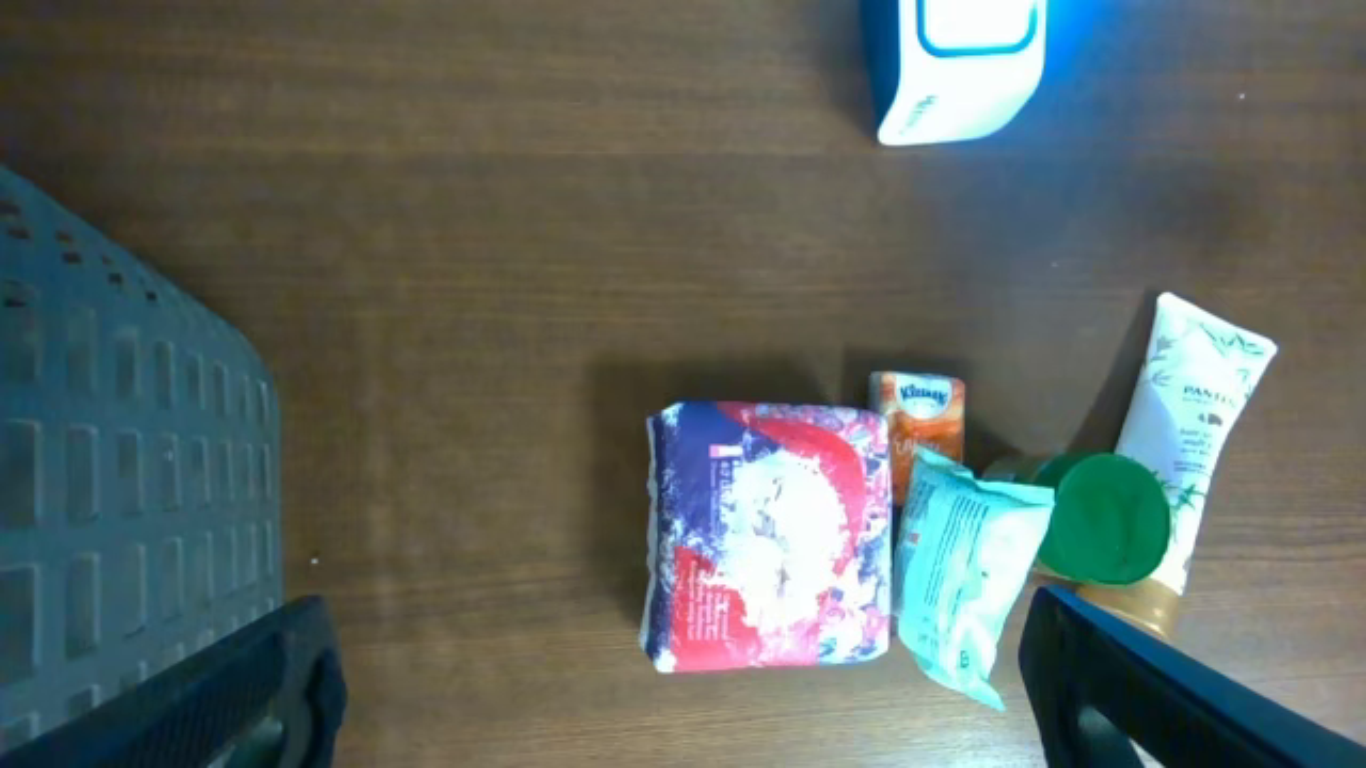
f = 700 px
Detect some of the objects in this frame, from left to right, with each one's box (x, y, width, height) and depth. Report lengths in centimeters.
gray plastic basket: [0, 169, 282, 584]; 24.1 cm
pink plastic-wrapped pack: [640, 403, 252, 269]; 34.3 cm
white blue device: [862, 0, 184, 145]; 39.0 cm
orange small box: [871, 371, 94, 135]; 39.9 cm
light blue packet: [894, 446, 160, 264]; 35.5 cm
green cap bottle: [986, 454, 186, 133]; 35.0 cm
white tube: [1082, 292, 194, 346]; 42.5 cm

